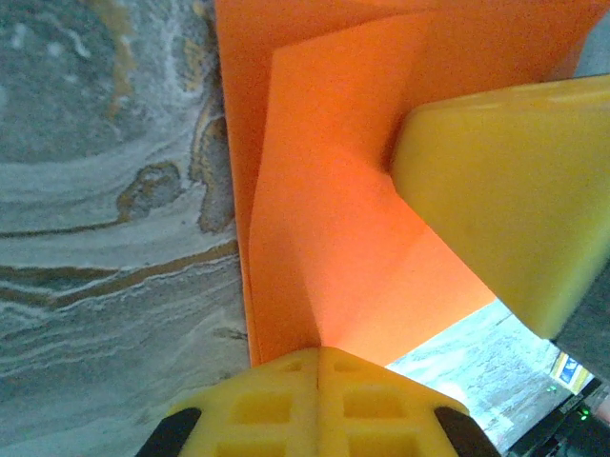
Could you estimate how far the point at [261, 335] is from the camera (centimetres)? 7.7 cm
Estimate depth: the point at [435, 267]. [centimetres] 10.3 cm
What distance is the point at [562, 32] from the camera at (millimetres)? 86 mm
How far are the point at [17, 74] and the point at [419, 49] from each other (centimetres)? 5.9 cm
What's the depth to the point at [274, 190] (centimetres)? 6.3 cm
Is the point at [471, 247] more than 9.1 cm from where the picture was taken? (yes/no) No
